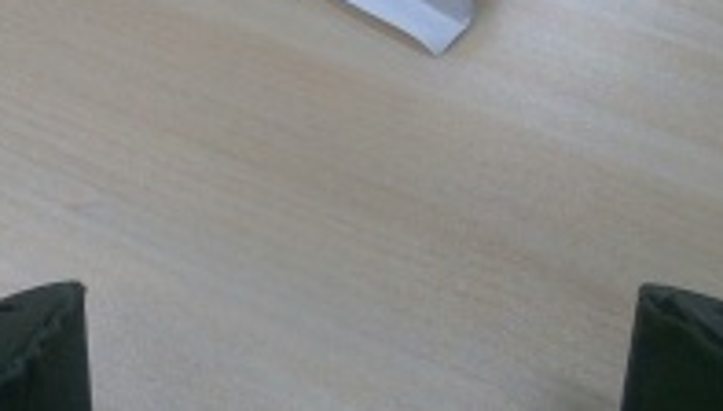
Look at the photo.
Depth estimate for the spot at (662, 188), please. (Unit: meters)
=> 0.135 meters
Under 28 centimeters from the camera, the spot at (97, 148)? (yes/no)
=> yes
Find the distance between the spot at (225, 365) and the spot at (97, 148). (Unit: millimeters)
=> 46 millimeters
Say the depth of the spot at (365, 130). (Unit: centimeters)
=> 13.8 centimeters
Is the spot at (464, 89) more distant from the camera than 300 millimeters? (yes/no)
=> no
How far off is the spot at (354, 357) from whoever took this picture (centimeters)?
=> 11.3 centimeters
